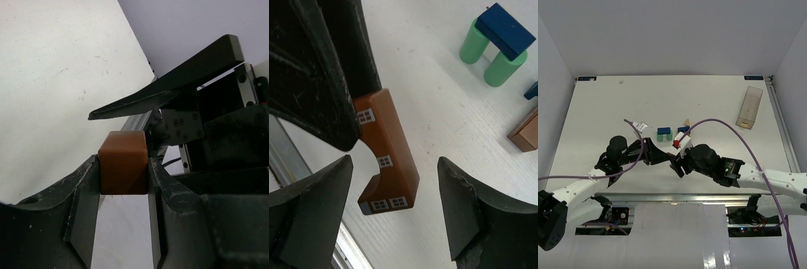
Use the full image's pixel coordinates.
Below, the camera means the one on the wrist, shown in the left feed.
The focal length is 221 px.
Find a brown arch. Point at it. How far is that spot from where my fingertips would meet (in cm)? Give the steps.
Where the fingertips would meet: pixel (124, 161), depth ≈ 14.9 cm
Brown arch: pixel (122, 170), depth ≈ 13.4 cm
Forward = object depth - fingertip depth = 13.4 - 14.9 = -1.5 cm
Right of the fingertips ≈ 0.0 cm
Down from the fingertips ≈ 0.4 cm
Distance = √(forward² + right² + down²) = √((-1.5)² + 0.0² + 0.4²) = 1.6 cm
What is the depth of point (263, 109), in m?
0.140
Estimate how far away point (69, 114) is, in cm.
34.7
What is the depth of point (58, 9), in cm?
38.3
